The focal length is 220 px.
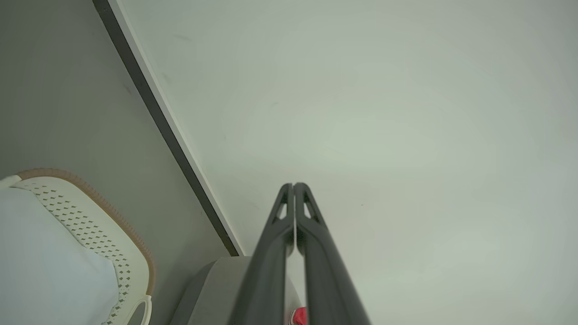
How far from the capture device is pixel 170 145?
2.337 feet

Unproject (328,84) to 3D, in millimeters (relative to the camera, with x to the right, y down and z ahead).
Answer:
(103, -230, 572)

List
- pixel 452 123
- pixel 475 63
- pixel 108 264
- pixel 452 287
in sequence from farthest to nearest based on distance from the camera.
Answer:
pixel 452 287 > pixel 452 123 > pixel 475 63 > pixel 108 264

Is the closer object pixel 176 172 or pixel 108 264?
pixel 108 264

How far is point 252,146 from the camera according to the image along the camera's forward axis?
2.263 feet

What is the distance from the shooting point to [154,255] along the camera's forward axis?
1.971 ft

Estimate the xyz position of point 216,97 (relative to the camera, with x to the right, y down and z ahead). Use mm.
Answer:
(-206, -210, 614)

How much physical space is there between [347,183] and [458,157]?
13.30 inches

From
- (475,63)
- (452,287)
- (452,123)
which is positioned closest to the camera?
(475,63)

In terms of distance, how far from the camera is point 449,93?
55.6 centimetres

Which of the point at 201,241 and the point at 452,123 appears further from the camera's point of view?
the point at 201,241

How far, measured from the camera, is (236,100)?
61.6 centimetres

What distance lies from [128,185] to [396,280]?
3.639 ft

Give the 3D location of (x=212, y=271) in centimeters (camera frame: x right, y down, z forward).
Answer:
(-24.1, 31.3, 68.7)

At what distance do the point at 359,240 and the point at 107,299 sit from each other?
0.792 metres

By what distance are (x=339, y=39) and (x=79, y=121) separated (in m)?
0.611

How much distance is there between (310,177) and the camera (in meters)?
0.736

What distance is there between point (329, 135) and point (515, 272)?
1.063m

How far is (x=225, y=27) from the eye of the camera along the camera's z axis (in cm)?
51.8

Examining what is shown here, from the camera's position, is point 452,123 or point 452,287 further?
point 452,287

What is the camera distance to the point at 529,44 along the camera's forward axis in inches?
18.64

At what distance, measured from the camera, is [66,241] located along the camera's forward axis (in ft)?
1.194

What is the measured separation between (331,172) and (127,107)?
618mm
